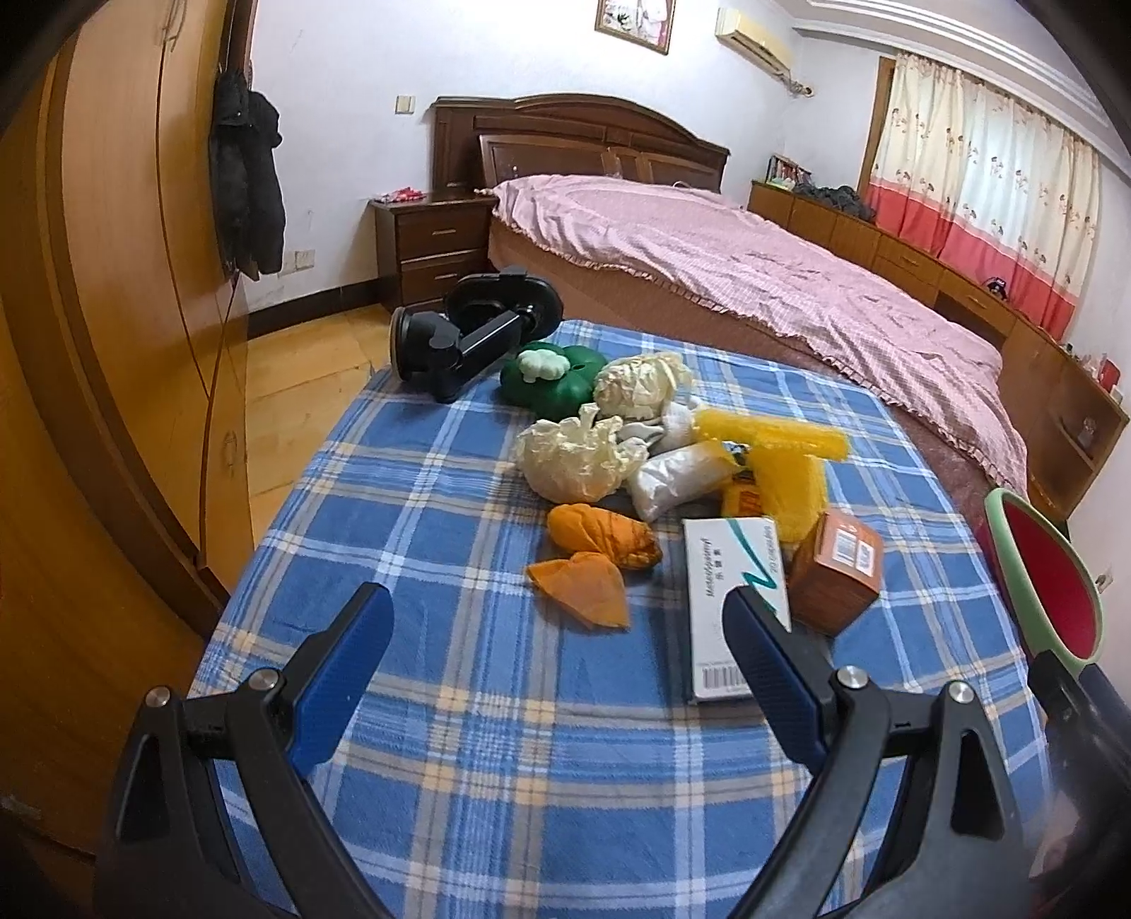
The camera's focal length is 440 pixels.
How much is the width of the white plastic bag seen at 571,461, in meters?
I'd say 0.060 m.

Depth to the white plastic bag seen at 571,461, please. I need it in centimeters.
23.6 cm from the camera.

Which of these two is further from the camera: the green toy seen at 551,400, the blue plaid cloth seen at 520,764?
The green toy, I'd say.

